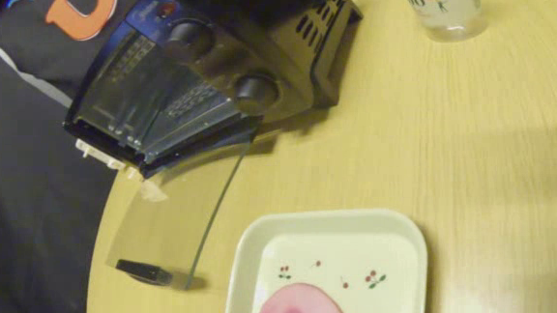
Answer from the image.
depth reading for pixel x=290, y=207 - 0.246 m
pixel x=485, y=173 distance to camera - 0.148 m
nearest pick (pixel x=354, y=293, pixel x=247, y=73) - pixel x=354, y=293
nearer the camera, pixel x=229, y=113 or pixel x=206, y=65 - pixel x=206, y=65
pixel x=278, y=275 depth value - 0.210 m
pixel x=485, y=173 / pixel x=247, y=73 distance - 0.191 m
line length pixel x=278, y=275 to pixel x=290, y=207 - 0.063 m
